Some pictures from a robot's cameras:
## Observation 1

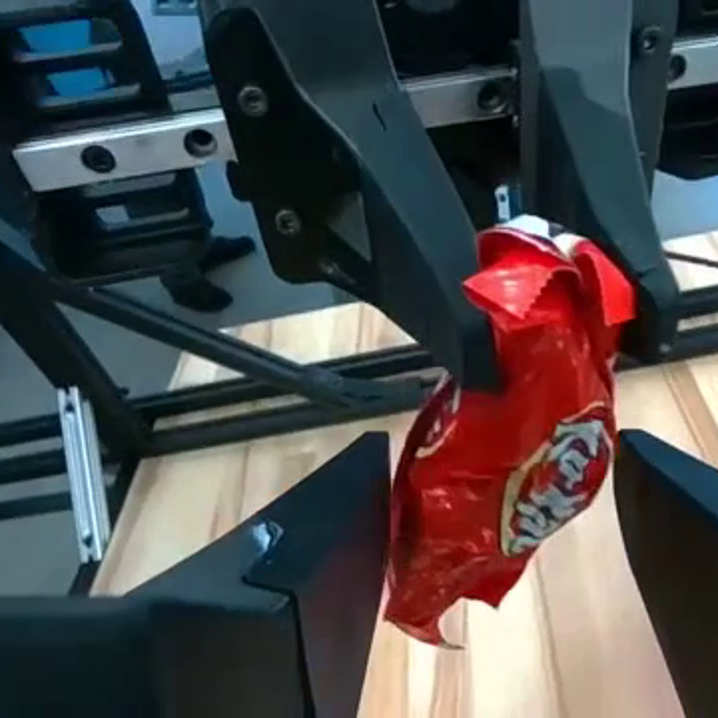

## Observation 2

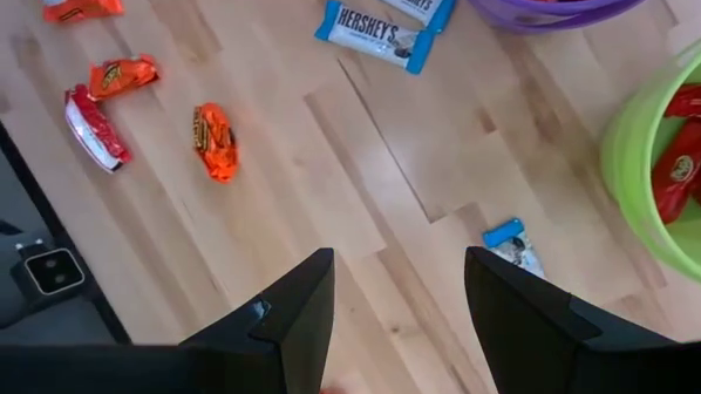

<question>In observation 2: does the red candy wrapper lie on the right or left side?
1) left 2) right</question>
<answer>1) left</answer>
